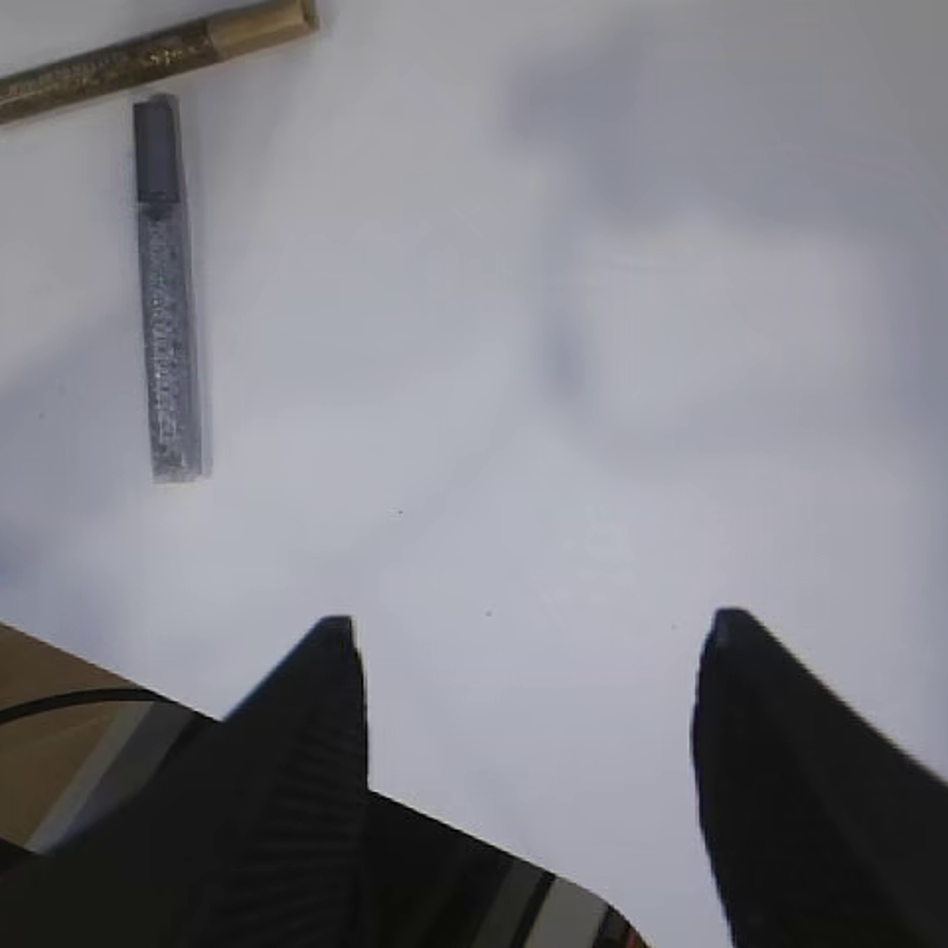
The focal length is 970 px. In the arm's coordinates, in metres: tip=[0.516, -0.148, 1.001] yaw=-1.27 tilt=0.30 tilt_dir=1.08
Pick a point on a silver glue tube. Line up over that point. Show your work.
Silver glue tube: at (158, 168)
Going straight down, the gripper lands at: (645, 381)
Error right in the image ≈ -0.167 m
Error up in the image ≈ 0.069 m
Image right, in the arm's axes = (cos(yaw), sin(yaw)) = (cos(-1.27), sin(-1.27)) = (0.296, -0.955)
Image up, in the arm's axes = (-sin(yaw), cos(yaw)) = (0.955, 0.296)
Move = error right × image right + error up × image up = -0.167 × (0.296, -0.955) + 0.069 × (0.955, 0.296) = (0.016, 0.180) m
New position = tip + move = (0.516, -0.148) + (0.016, 0.180) = (0.532, 0.032) m
Distance to move = √(0.016² + 0.180²) = 0.181 m
Lined up to begin with (within 0.02 m)? 0.181 ≥ 0.02, so no
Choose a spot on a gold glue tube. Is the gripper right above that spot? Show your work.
Gold glue tube: at (166, 54)
Going straight down, the gripper lands at: (645, 381)
Error right in the image ≈ -0.162 m
Error up in the image ≈ 0.106 m
Image right, in the arm's axes = (cos(yaw), sin(yaw)) = (cos(-1.27), sin(-1.27)) = (0.296, -0.955)
Image up, in the arm's axes = (-sin(yaw), cos(yaw)) = (0.955, 0.296)
Move = error right × image right + error up × image up = -0.162 × (0.296, -0.955) + 0.106 × (0.955, 0.296) = (0.053, 0.186) m
New position = tip + move = (0.516, -0.148) + (0.053, 0.186) = (0.569, 0.038) m
Distance to move = √(0.053² + 0.186²) = 0.193 m
Lined up (within 0.02 m)? 0.193 ≥ 0.02, so no
